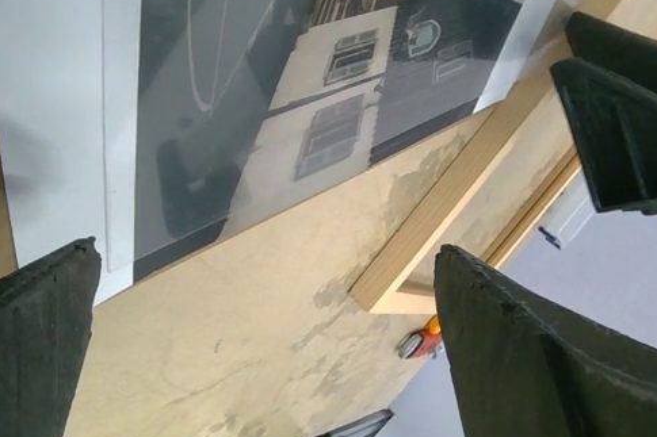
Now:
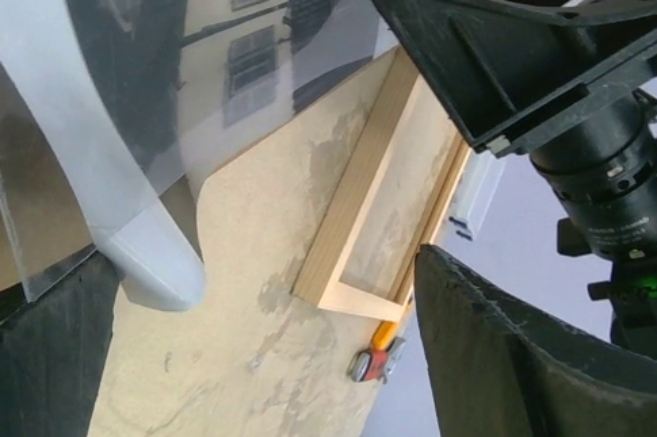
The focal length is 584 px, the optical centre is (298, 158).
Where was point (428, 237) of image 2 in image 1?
[513, 238]
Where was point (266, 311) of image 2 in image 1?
[319, 306]
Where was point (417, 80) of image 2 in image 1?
[525, 121]
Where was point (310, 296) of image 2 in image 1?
[365, 301]
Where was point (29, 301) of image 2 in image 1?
on the gripper
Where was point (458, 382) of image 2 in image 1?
on the gripper
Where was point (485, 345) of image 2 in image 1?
on the gripper
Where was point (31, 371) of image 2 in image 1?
on the gripper
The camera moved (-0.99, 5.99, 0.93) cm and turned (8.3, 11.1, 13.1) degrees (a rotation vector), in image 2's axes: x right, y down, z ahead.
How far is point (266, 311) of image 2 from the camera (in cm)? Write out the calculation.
Match in image 1: (319, 306)
Lens distortion: small
Corrected for the turn = (319, 306) rotated by (-8.3, -11.1, -13.1) degrees = (249, 405)
Parallax in y = 405 - 311 = 94 px
Pixels from centre = 405 - 158 = 247 px
Depth = (focal length · move down - pixels from centre · move ahead) / parallax = (584 · 5.99 - 247 · 0.93) / 94 = (3498.16 - 229.71) / 94 = 3268.45 / 94 = 34.8 cm
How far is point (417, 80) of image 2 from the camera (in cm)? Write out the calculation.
Match in image 1: (525, 121)
Lens distortion: small
Corrected for the turn = (525, 121) rotated by (-8.3, -11.1, -13.1) degrees = (399, 170)
Parallax in y = 170 - 80 = 90 px
Pixels from centre = 170 - 158 = 12 px
Depth = (focal length · move down - pixels from centre · move ahead) / parallax = (584 · 5.99 - 12 · 0.93) / 90 = (3498.16 - 11.16) / 90 = 3487 / 90 = 38.7 cm
